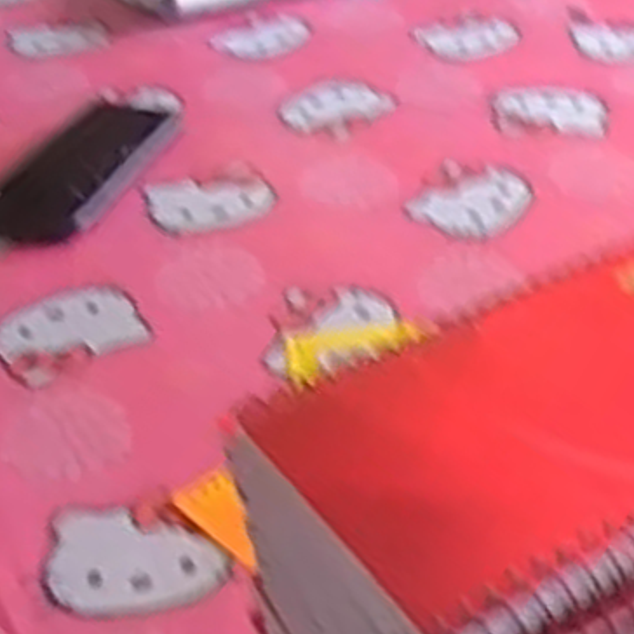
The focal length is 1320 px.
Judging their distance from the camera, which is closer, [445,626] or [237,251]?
[445,626]

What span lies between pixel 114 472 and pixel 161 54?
0.50m

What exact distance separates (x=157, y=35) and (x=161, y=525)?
1.844 ft

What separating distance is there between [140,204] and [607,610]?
600mm

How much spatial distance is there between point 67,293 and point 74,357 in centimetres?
5.4

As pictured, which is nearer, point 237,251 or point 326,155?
point 237,251

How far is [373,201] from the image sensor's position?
0.83m

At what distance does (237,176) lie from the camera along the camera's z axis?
2.834ft

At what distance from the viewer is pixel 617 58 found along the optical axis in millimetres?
974

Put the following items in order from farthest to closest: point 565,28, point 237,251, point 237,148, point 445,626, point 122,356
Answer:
point 565,28 → point 237,148 → point 237,251 → point 122,356 → point 445,626

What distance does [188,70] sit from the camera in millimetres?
1028

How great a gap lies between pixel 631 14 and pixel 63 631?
713 mm

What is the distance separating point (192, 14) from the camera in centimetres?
107.8

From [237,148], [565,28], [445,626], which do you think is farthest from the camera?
[565,28]

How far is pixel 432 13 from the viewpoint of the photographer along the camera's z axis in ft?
3.53

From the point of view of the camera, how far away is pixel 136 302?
0.76m

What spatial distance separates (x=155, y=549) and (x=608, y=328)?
12.25 inches

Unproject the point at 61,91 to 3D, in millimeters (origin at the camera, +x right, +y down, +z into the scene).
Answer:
(-194, -174, 1025)

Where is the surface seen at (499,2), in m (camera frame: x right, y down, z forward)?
(0.153, -0.266, 1.088)

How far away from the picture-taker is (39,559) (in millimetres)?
595

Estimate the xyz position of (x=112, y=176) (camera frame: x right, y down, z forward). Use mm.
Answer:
(-131, -92, 867)

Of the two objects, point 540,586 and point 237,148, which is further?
point 237,148

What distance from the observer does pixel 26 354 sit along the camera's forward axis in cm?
73.0
